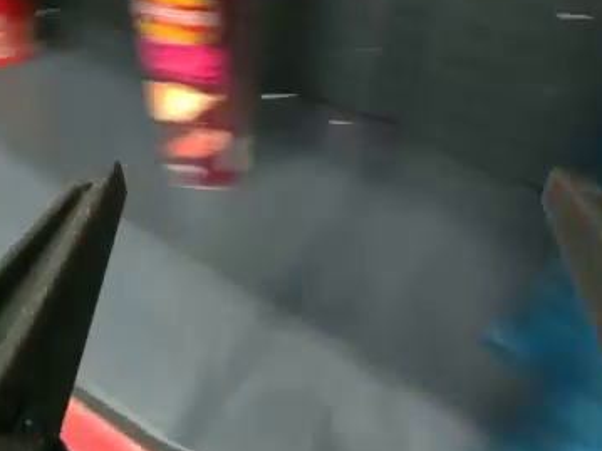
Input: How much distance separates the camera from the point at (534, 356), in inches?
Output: Approximately 14.6 in.
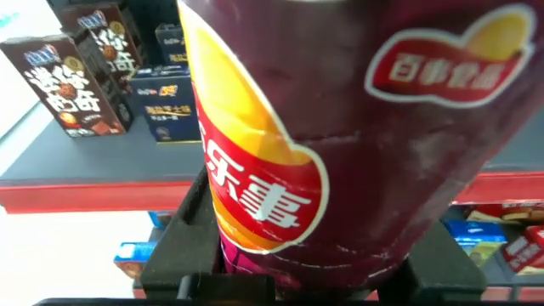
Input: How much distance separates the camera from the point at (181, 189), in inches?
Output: Approximately 14.3 in.
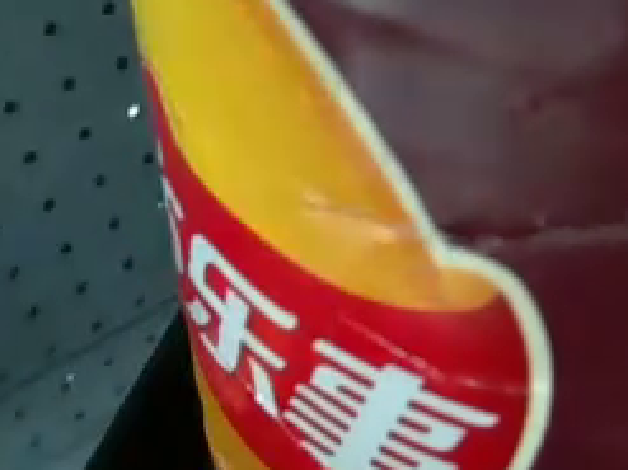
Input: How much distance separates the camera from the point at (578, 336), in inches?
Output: Approximately 1.8 in.
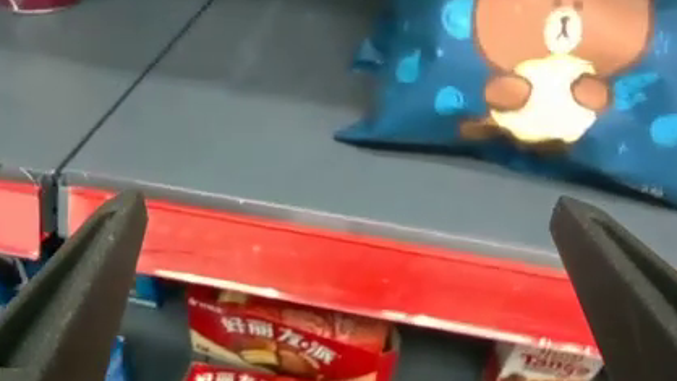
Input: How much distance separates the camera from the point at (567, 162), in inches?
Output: Approximately 11.5 in.
